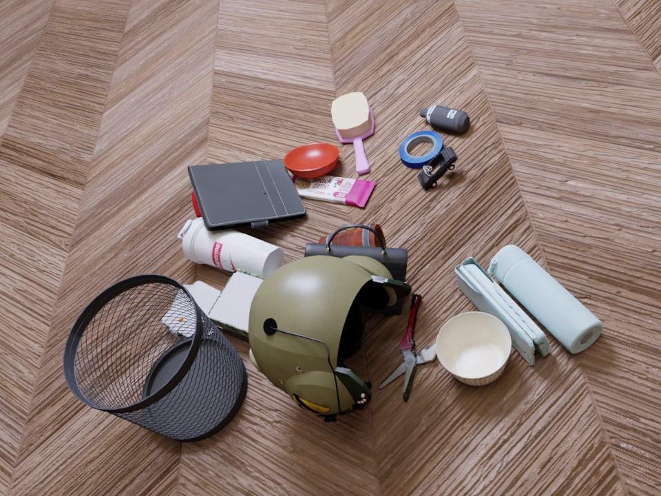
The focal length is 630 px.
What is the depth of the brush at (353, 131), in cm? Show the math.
Edge pixels: (345, 94), (367, 173)
Actual size across the line of sight: about 18.0 cm
Size in the image = sqrt((367 - 345)^2 + (173 - 94)^2) = 82 px
Depth = focal length * actual size / size in the image = 630 * 18.0 / 82 = 138.3 cm
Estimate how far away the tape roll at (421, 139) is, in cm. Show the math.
Edge pixels: (398, 149), (442, 149)
Actual size across the line of sight: about 9.1 cm
Size in the image = 442 - 398 = 44 px
Depth = focal length * actual size / size in the image = 630 * 9.1 / 44 = 130.3 cm
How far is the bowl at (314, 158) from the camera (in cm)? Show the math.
Edge pixels: (283, 163), (339, 152)
Actual size across the line of sight: about 12.4 cm
Size in the image = sqrt((339 - 283)^2 + (163 - 152)^2) = 57 px
Depth = focal length * actual size / size in the image = 630 * 12.4 / 57 = 137.1 cm
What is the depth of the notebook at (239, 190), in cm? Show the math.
Edge pixels: (195, 198), (297, 191)
Actual size across the line of sight: about 20.9 cm
Size in the image = sqrt((297 - 195)^2 + (198 - 191)^2) = 102 px
Depth = focal length * actual size / size in the image = 630 * 20.9 / 102 = 129.1 cm
